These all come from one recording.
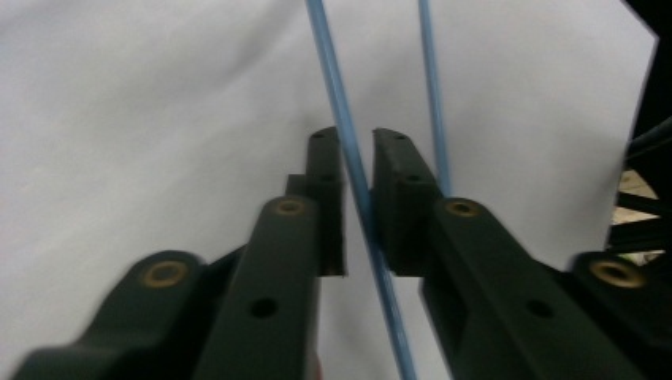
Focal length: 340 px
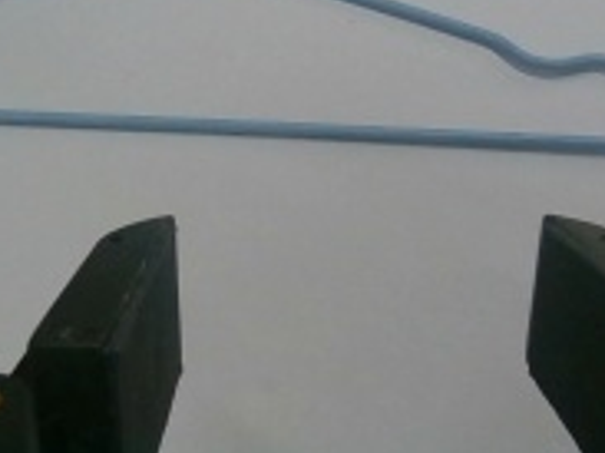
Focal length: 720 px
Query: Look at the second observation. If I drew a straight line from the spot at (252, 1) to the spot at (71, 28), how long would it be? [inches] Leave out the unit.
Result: 2.8
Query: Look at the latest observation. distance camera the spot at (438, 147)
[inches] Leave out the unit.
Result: 9.0
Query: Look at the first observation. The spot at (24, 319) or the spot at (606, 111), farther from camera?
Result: spot at (606, 111)
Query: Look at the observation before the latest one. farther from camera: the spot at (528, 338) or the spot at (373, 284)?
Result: spot at (373, 284)
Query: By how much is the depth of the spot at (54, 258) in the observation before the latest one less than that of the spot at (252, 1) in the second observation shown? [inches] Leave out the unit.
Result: 7.5
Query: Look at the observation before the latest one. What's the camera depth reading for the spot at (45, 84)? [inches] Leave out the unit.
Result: 3.8
